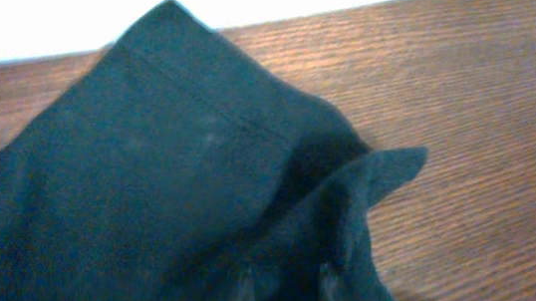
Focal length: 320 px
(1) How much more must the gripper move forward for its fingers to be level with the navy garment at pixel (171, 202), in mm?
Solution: 19 mm.
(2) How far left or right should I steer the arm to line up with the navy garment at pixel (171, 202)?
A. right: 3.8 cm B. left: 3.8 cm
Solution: B
